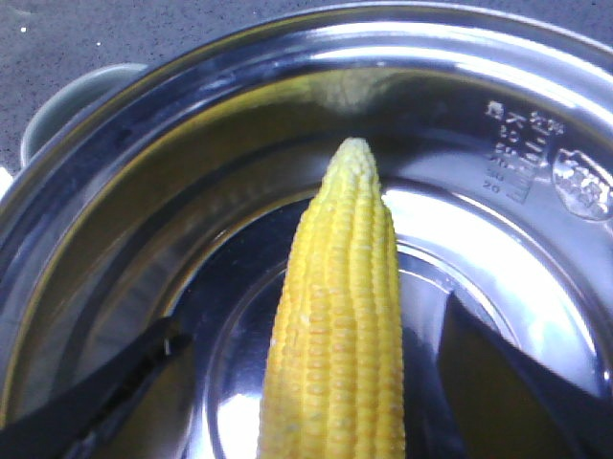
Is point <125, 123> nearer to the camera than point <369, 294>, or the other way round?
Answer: That would be point <369, 294>.
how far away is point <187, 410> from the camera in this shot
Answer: That's 11.6 centimetres.
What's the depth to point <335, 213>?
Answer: The camera is 14.2 centimetres from point <335, 213>.
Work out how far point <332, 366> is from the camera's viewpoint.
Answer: Around 11.6 centimetres.
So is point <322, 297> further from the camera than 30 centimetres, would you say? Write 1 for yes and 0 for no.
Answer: 0
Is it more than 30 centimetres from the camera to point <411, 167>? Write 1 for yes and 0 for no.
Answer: 0
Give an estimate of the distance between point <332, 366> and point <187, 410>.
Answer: Roughly 3.7 centimetres in a straight line.
